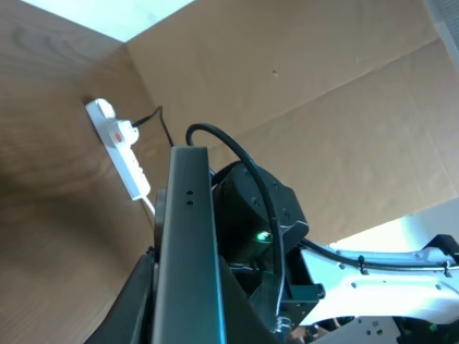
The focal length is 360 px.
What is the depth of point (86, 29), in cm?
88.9
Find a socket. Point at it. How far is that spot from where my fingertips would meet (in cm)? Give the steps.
Where the fingertips would meet: pixel (189, 273), depth: about 9.5 cm
Socket: pixel (119, 148), depth: about 68.3 cm
Forward = object depth - fingertip depth = 68.3 - 9.5 = 58.8 cm
Right of the fingertips: about -14.2 cm
Down from the fingertips: about -3.4 cm
Total distance = sqrt(forward^2 + right^2 + down^2) = sqrt(58.8^2 + (-14.2)^2 + (-3.4)^2) = 60.6 cm
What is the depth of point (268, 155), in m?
1.022
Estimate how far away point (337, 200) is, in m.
0.989
